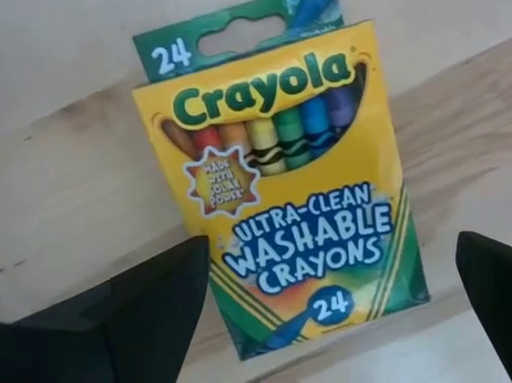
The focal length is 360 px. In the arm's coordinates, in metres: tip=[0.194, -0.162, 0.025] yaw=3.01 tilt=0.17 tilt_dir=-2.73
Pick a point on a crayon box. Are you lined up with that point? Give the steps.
Crayon box: pixel (287, 184)
Going straight down, the gripper lands at: (329, 242)
Offset right in the image ≈ -0.013 m
Offset up in the image ≈ 0.020 m
Image right, in the arm's axes = (cos(yaw), sin(yaw)) = (cos(3.01), sin(3.01)) = (-0.991, 0.131)
Image up, in the arm's axes = (-sin(yaw), cos(yaw)) = (-0.131, -0.991)
Move = offset right · image right + offset up · image up = -0.013 · (-0.991, 0.131) + 0.020 · (-0.131, -0.991) = (0.010, -0.022) m
Goal = tip + move = (0.194, -0.162) + (0.010, -0.022) = (0.204, -0.184) m
Length of the move = √(0.010² + (-0.022)²) = 0.024 m
Lined up (within 0.02 m)? 0.024 ≥ 0.02, so no
